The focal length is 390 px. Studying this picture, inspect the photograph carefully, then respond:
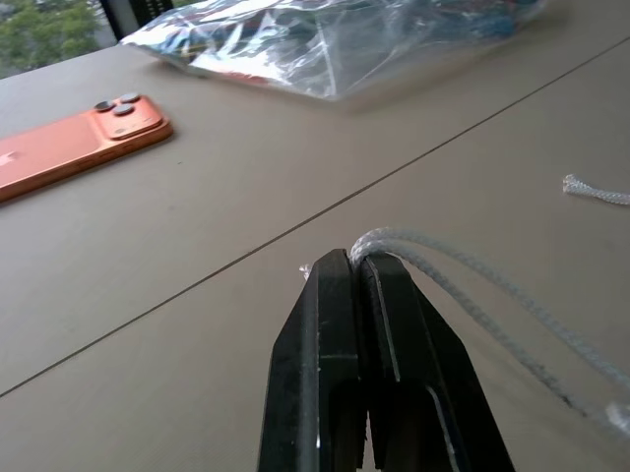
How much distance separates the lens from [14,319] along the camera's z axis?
16.8 centimetres

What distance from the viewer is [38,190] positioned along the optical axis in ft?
0.82

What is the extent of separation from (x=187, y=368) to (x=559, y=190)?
0.19 metres

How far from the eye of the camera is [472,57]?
1.047 ft

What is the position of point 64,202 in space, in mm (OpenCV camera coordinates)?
(-157, -22, 237)

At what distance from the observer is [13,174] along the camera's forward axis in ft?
0.80

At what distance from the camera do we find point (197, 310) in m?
0.17

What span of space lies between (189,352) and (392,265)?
10.4 cm

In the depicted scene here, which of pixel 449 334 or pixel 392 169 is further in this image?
pixel 392 169

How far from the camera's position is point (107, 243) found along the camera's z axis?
201 mm

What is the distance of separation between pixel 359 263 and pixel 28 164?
0.27 meters

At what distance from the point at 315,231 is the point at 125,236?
102 mm

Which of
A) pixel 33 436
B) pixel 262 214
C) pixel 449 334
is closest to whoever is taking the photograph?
pixel 449 334

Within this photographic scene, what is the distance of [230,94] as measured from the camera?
321 mm

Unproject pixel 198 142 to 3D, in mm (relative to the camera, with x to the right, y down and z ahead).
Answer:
(-84, -68, 273)

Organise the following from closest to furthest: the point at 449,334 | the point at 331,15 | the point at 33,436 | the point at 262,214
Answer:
the point at 449,334 < the point at 33,436 < the point at 262,214 < the point at 331,15

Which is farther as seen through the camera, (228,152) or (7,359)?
(228,152)

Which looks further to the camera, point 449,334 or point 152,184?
point 152,184

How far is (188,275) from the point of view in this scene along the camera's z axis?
179 mm

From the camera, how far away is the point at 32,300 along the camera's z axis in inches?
6.92

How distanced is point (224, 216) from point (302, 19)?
0.18 metres

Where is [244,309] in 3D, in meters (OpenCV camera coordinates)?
(-0.031, 0.031, 0.165)

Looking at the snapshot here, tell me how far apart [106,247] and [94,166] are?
0.299ft
